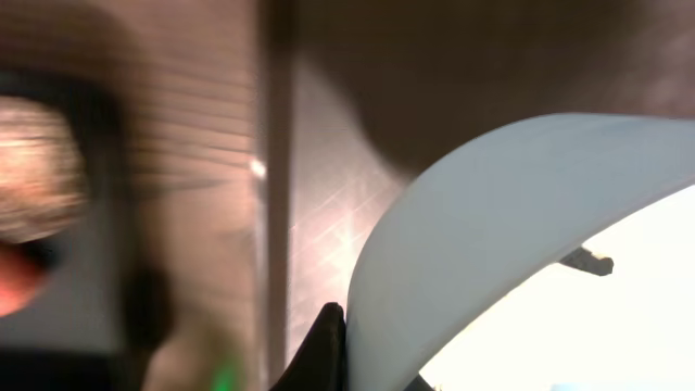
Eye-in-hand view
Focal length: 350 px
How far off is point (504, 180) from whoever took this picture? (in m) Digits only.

0.067

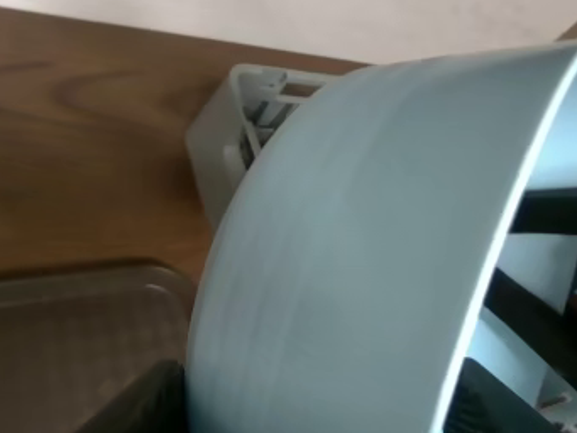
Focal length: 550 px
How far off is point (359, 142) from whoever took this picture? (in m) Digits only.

0.077

